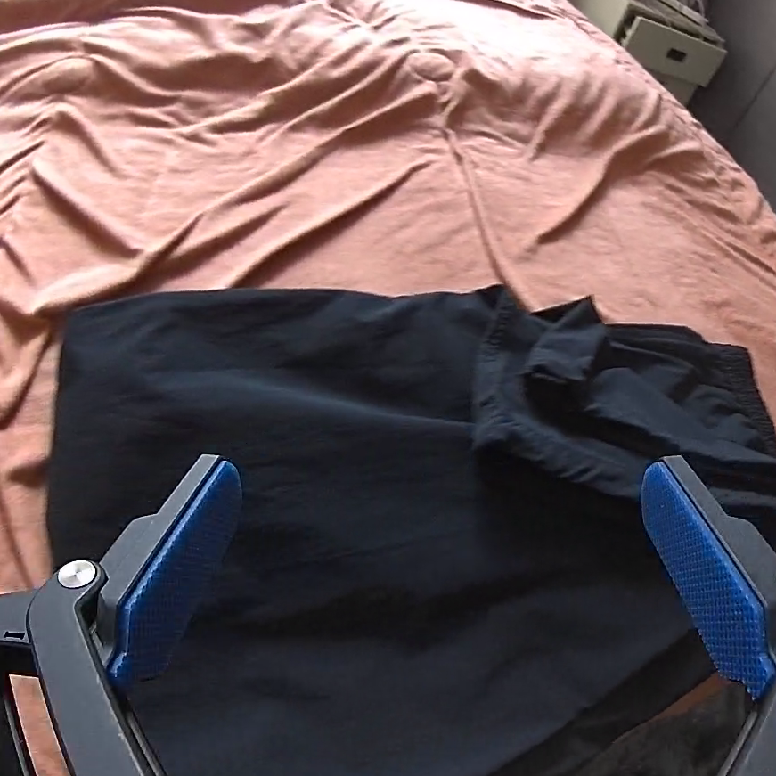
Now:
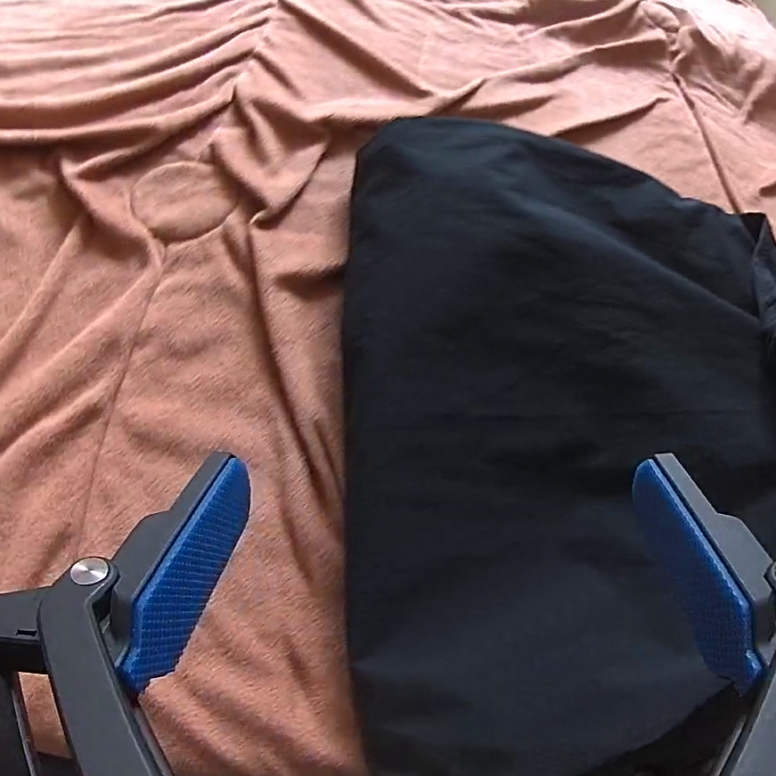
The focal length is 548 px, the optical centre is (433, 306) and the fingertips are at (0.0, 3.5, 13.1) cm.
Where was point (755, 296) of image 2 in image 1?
[470, 396]
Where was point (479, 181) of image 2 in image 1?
[126, 367]
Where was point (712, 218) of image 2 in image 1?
[428, 313]
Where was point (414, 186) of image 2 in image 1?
[77, 384]
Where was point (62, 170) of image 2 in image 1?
out of view
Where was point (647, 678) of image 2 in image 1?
out of view
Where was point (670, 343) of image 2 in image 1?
[335, 486]
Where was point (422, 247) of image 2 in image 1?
[78, 446]
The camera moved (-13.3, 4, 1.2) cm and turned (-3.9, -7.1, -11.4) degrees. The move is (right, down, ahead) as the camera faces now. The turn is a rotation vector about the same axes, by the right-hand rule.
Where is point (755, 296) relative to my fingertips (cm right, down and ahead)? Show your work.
Same point in image 1: (470, 396)
Lens distortion: too large to triangulate
Depth by eye ≈ 27.4 cm
Right of the camera ≈ 18.4 cm
Down from the camera ≈ -0.6 cm
From the fingertips = (right, down, depth) − fingertips = (18.4, -0.6, 27.4) − (0.0, 3.5, 13.1) = (18.4, -4.1, 14.3) cm
If I closed now, would that point be between the fingertips? no
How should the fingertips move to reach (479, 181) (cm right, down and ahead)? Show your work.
Same point in image 1: (126, 367)
Lens distortion: too large to triangulate
Depth by eye ≈ 23.6 cm
Right of the camera ≈ 2.1 cm
Down from the camera ≈ -5.5 cm
From the fingertips = (right, down, depth) − fingertips = (2.1, -5.5, 23.6) − (0.0, 3.5, 13.1) = (2.1, -9.0, 10.5) cm
If I closed now, would that point be between the fingertips? no
